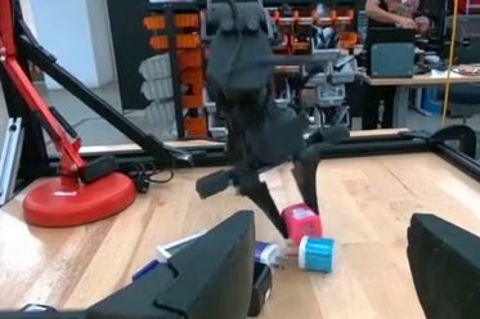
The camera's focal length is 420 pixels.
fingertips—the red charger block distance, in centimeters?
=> 34.3 cm
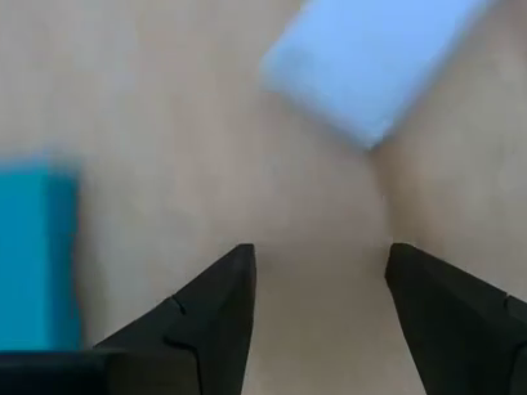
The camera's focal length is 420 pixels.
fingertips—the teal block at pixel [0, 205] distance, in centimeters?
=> 8.1 cm
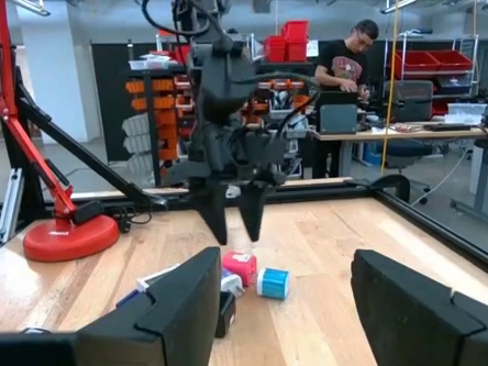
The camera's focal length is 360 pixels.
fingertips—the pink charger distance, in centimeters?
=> 34.3 cm
